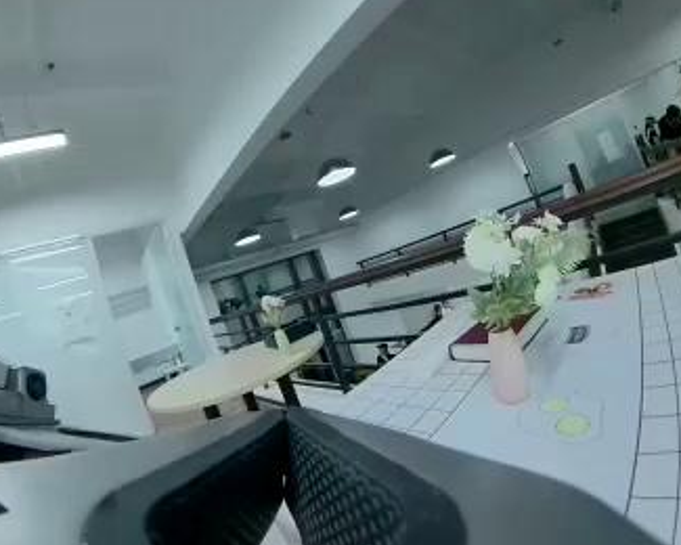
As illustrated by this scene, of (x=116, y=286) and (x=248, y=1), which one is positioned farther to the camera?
(x=116, y=286)

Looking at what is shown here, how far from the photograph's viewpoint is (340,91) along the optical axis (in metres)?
3.597

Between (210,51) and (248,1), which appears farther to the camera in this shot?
(210,51)

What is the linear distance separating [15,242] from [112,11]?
8.057ft

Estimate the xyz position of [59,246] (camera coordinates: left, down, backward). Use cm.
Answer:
(294.8, -23.4, -256.9)

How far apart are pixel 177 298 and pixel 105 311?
81.4 centimetres

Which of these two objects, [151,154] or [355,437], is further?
[151,154]

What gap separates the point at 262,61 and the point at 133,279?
2.784m

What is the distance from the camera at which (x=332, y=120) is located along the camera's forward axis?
13.604 feet

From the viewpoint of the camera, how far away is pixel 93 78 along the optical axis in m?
2.114

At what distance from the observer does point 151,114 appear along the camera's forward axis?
282.9 centimetres

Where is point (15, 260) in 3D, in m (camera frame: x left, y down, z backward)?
(3.279, -0.055, -2.240)

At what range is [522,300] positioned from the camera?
45.8 cm

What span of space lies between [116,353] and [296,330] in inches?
98.29

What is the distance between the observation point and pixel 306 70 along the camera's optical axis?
156.5cm

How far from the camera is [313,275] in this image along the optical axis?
580.7 cm

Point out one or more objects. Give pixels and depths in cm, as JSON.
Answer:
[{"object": "vase", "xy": [510, 365], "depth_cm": 48.9}]

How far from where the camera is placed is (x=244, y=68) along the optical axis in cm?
194.6
